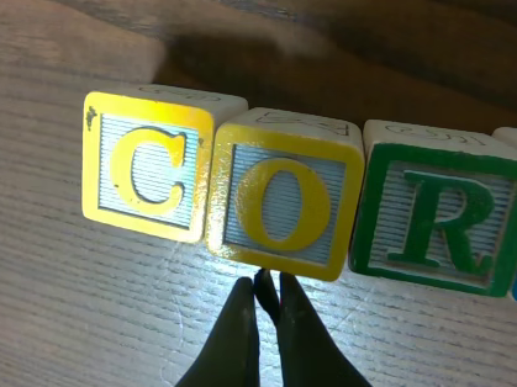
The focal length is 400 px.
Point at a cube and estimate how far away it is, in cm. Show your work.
Location: (289, 159)
Endpoints: (212, 178), (356, 204)
Size in the image = √((356 - 212)² + (204 - 178)²) = 146 px
Actual size ≈ 2.9 cm
Distance = focal length × actual size / size in the image = 400 × 2.9 / 146 = 7.9 cm
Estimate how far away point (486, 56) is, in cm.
9.3
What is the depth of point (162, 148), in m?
0.084
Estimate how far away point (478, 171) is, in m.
0.071
